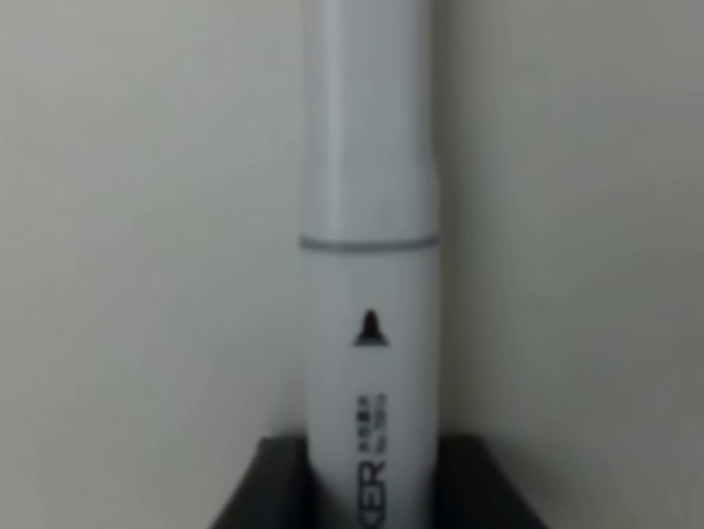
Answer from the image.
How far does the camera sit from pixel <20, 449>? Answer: 130 millimeters.
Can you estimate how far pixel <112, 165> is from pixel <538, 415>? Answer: 65 millimeters.
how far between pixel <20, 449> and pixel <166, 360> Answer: 26 millimeters.
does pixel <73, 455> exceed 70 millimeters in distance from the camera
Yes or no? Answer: Yes.
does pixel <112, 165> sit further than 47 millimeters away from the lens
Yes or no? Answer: Yes.
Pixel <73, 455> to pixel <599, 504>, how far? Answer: 71 millimeters.
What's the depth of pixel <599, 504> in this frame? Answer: 113 millimeters.
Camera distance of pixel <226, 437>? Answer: 128 millimeters.
